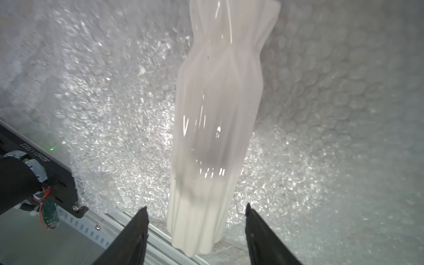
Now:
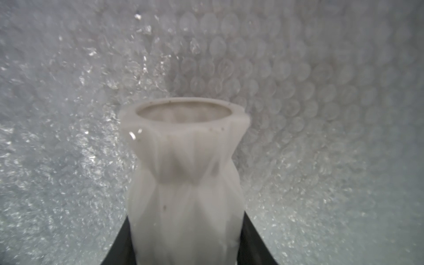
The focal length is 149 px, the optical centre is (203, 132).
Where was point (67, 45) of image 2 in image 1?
out of view
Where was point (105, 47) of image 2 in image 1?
out of view
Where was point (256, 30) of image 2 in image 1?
out of view
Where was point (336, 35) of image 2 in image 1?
out of view
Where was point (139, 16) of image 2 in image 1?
out of view
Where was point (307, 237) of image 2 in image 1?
[320, 155]
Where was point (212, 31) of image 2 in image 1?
out of view
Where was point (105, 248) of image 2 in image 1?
[145, 155]
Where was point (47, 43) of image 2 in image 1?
out of view
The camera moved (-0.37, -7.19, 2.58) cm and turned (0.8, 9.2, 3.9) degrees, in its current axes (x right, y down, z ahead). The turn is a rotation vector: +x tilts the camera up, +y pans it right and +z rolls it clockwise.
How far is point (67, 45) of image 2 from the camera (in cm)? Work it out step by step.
Same point in image 1: out of view, so can't triangulate
Depth: about 8.8 cm
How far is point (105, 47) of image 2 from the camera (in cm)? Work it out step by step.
Same point in image 1: out of view, so can't triangulate
Depth: about 8.8 cm
